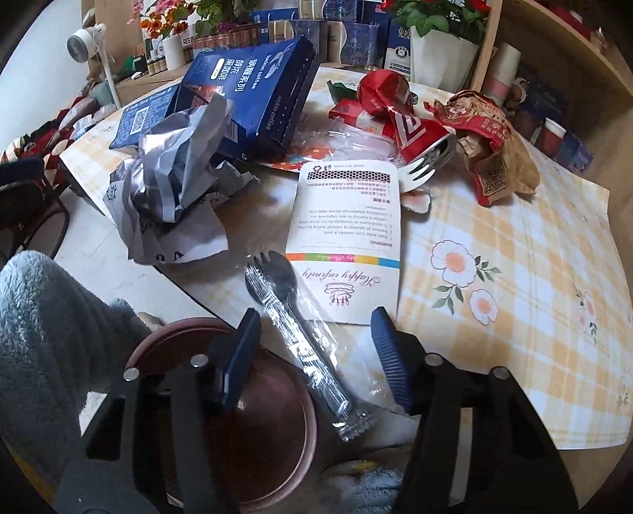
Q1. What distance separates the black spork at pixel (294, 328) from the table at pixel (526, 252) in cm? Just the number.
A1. 21.7

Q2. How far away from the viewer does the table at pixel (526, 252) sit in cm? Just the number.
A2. 16.6

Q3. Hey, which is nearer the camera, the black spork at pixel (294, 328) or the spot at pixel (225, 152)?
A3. black spork at pixel (294, 328)

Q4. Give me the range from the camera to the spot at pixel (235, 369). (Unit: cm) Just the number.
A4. 7.3

